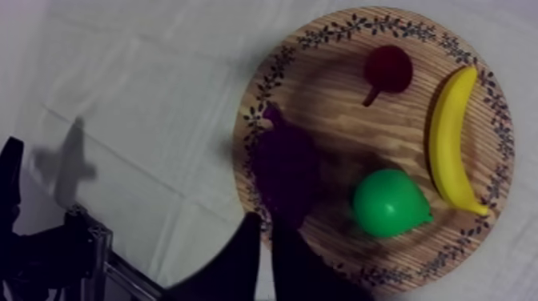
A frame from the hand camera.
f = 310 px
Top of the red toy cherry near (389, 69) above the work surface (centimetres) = 4.2
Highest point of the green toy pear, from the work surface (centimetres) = 6.3
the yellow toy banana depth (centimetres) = 26.3
